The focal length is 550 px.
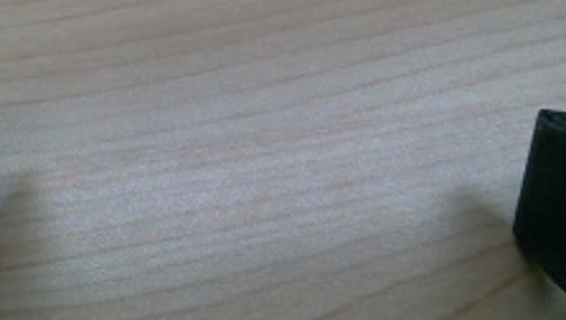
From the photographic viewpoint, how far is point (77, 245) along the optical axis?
0.306 feet

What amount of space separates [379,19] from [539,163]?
1.84 inches

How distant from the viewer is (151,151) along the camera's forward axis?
3.98 inches

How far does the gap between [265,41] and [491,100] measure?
1.80 inches

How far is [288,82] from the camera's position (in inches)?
4.34

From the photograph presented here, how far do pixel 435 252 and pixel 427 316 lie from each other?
11 millimetres

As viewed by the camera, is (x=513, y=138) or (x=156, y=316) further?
(x=513, y=138)

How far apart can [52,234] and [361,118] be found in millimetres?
62

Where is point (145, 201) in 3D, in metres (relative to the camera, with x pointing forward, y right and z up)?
(0.098, -0.025, -0.008)

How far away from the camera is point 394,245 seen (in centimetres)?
10.2

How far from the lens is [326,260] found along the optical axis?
9.9 centimetres

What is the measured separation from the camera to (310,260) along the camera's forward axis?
0.323 feet

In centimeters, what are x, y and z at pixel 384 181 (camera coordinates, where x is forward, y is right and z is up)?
(10.6, 1.8, -0.4)

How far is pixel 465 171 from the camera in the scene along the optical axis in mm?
109

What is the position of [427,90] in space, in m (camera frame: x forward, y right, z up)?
(0.114, 0.028, 0.014)

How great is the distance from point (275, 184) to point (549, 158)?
4.3 centimetres

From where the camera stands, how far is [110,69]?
0.106 metres

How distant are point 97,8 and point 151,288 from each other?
59 millimetres

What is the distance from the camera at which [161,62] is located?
0.355ft

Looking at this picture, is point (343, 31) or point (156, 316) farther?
point (343, 31)
